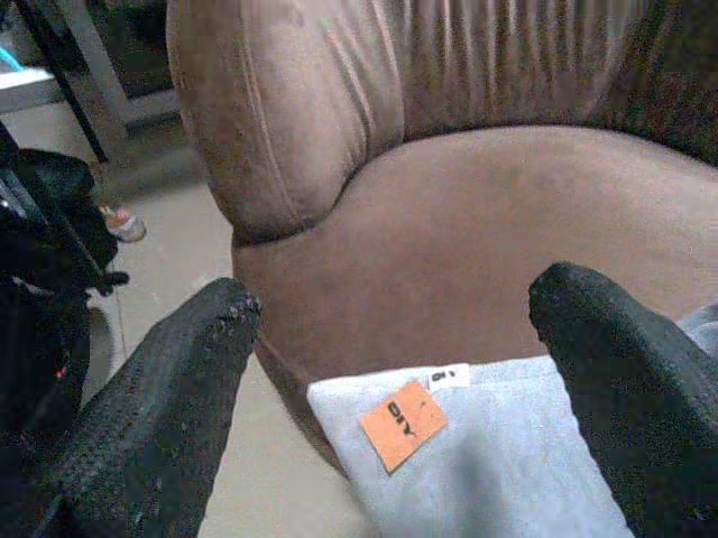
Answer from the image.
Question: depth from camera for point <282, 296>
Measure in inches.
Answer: Point <282, 296> sits about 20.8 inches away.

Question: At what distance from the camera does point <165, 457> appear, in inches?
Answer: I'd say 2.5 inches.

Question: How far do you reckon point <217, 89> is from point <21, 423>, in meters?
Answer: About 0.627 meters.

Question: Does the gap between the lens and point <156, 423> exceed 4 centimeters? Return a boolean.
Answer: True

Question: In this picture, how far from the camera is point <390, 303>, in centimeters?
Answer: It's about 48.5 centimeters away.

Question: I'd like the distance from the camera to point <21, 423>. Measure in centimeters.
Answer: Depth: 71.6 centimeters.

